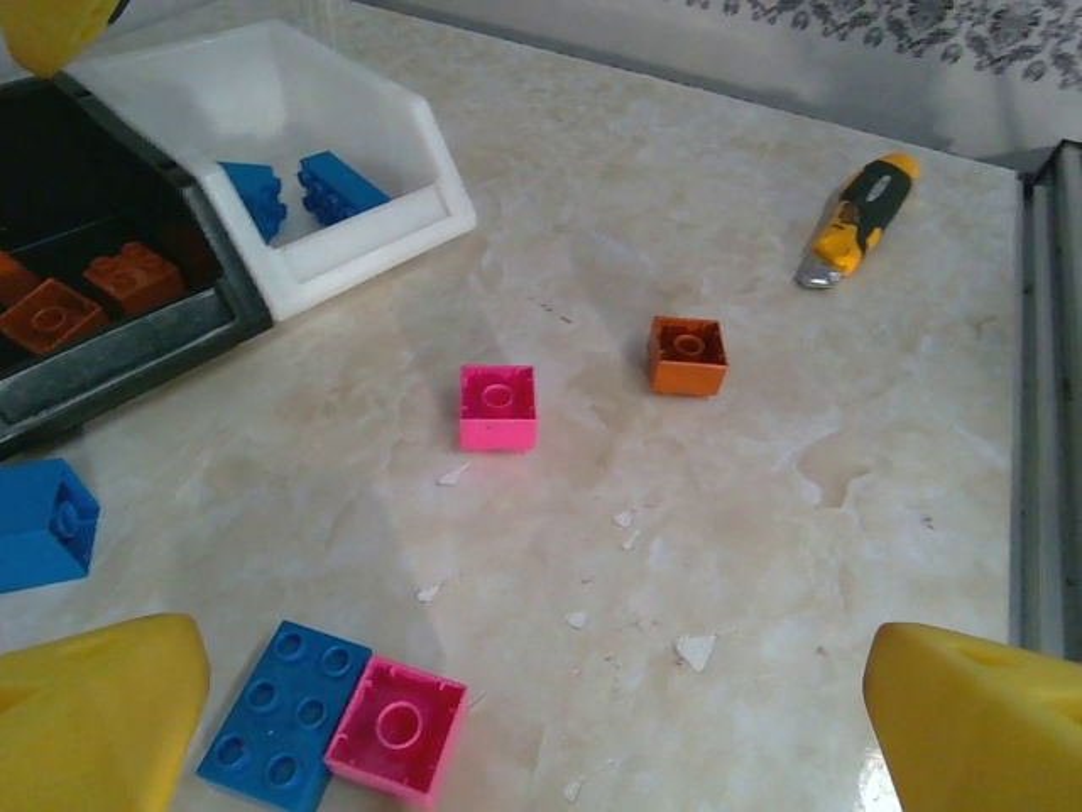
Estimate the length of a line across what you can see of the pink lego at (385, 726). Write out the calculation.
Real span: about 3.4 cm
Edge pixels: (346, 713), (452, 749)
Span in the image = sqrt((452 - 346)^2 + (749 - 713)^2) = 112 px
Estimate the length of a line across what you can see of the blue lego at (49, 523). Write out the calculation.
Real span: about 4.3 cm
Edge pixels: (49, 460), (49, 582)
Span in the image = 582 - 460 = 122 px
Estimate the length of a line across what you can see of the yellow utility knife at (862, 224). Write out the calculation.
Real span: about 3.0 cm
Edge pixels: (837, 208), (879, 236)
Span in the image = sqrt((879 - 837)^2 + (236 - 208)^2) = 50 px
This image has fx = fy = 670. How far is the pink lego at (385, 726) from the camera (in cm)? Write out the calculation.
Depth = focal length * real span / span in the image = 670 * 3.4 / 112 = 20.3 cm
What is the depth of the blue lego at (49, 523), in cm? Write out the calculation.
Depth = focal length * real span / span in the image = 670 * 4.3 / 122 = 23.6 cm
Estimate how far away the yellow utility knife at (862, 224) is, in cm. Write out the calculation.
Depth = focal length * real span / span in the image = 670 * 3.0 / 50 = 40.2 cm
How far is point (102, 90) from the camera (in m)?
0.33
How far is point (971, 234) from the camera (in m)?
0.42
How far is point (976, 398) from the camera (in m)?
0.32
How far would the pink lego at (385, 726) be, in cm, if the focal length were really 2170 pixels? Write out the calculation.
Depth = focal length * real span / span in the image = 2170 * 3.4 / 112 = 65.9 cm
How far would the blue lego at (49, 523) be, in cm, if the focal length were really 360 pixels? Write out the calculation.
Depth = focal length * real span / span in the image = 360 * 4.3 / 122 = 12.7 cm
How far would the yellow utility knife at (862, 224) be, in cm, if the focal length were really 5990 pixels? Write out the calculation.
Depth = focal length * real span / span in the image = 5990 * 3.0 / 50 = 359.4 cm
